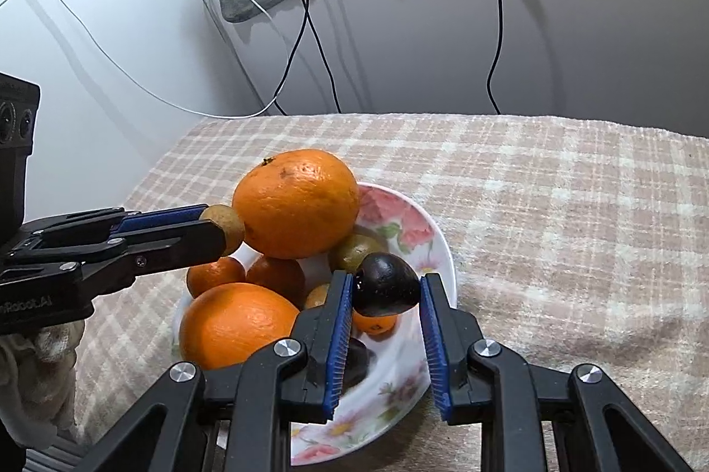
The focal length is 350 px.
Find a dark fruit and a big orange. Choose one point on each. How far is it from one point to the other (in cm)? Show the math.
Dark fruit: pixel (387, 285), depth ≈ 11.4 cm
Big orange: pixel (297, 204), depth ≈ 16.4 cm
Difference across the image ≈ 5.0 cm
Depth difference = 16.4 - 11.4 = 5.0 cm
Total distance = √(difference across the image² + depth difference²) = √(5.0² + 5.0²) = 7.1 cm
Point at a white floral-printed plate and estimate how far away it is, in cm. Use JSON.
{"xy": [396, 380], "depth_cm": 13.6}
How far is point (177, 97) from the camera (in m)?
0.497
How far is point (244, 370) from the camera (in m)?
0.068
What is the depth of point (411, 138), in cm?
29.9
